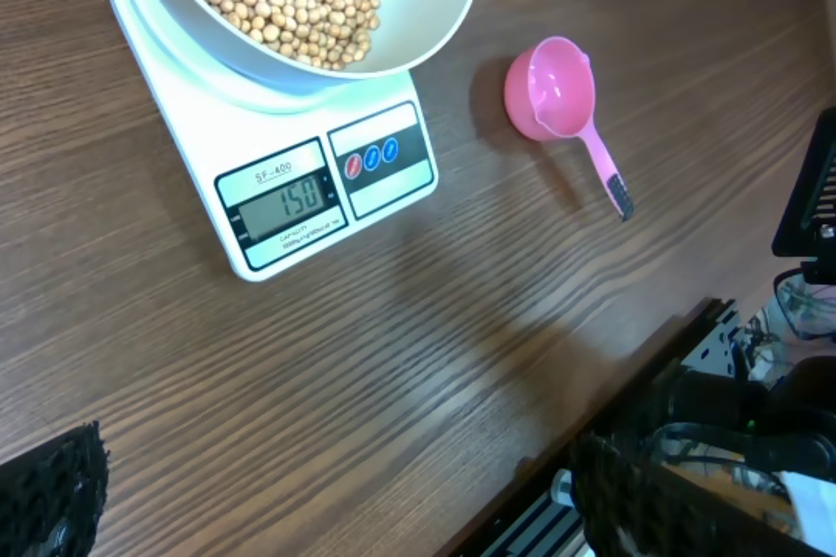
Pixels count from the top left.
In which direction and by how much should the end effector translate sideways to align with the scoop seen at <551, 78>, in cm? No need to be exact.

right 16

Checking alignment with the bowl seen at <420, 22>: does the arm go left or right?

right

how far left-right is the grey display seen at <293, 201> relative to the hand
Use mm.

left 32

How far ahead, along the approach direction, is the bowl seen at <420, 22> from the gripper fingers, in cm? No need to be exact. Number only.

21

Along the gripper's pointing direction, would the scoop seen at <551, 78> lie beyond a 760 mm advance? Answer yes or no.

No.

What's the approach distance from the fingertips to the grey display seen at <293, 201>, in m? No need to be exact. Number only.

0.20

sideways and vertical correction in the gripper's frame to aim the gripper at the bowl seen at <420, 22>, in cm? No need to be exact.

right 3, up 8

